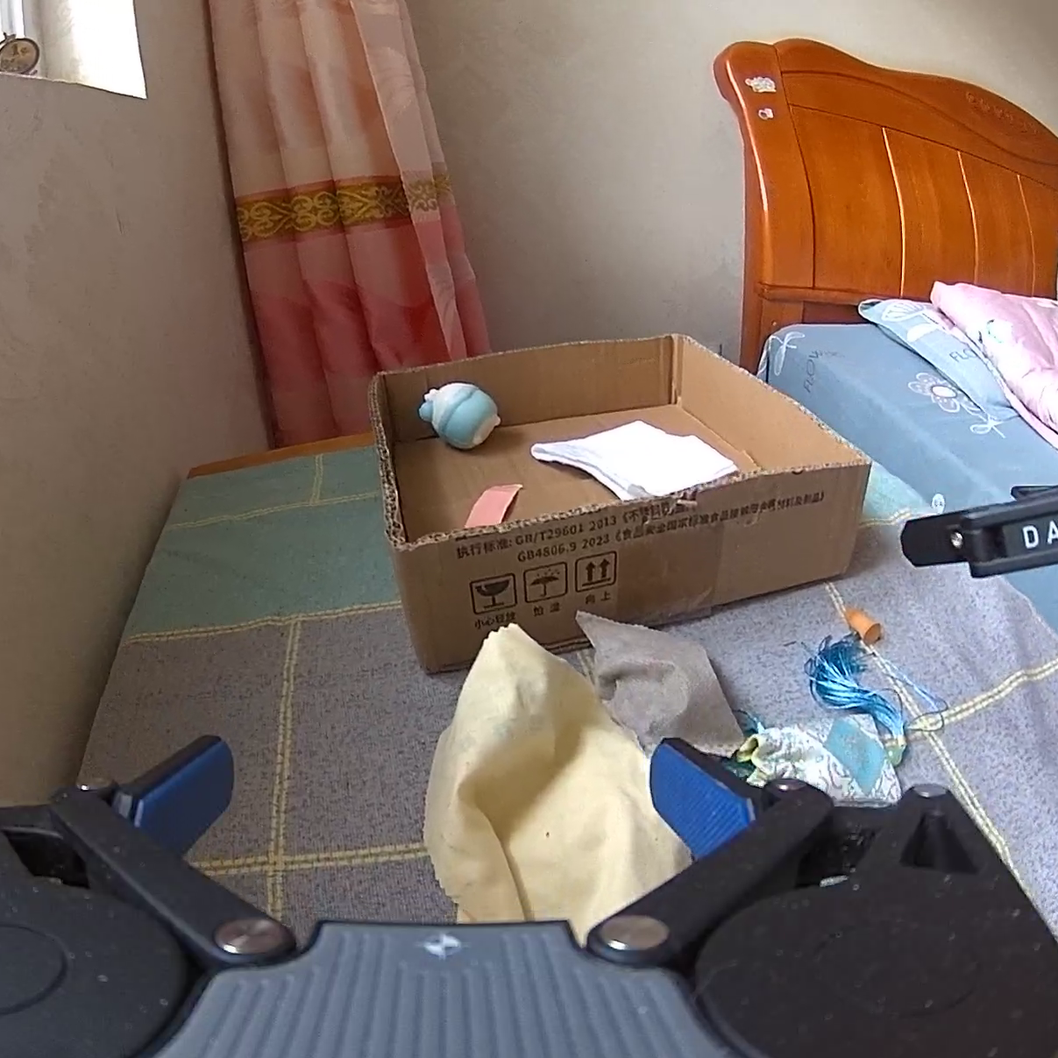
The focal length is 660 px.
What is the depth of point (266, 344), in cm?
83.8
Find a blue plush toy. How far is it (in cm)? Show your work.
Position in the image: (460, 413)
Edges: (436, 389), (486, 437)
Size in the image = sqrt((486 - 436)^2 + (437 - 389)^2) = 69 px
Real size: about 5.0 cm
Depth = focal length * real size / size in the image = 660 * 5.0 / 69 = 47.8 cm
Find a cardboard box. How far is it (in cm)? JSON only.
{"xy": [767, 528], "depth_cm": 29.5}
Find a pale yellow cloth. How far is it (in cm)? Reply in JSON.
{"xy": [543, 820], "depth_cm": 23.0}
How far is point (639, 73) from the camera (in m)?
0.94
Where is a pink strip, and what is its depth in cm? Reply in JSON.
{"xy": [504, 492], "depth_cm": 40.3}
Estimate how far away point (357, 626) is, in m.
0.35
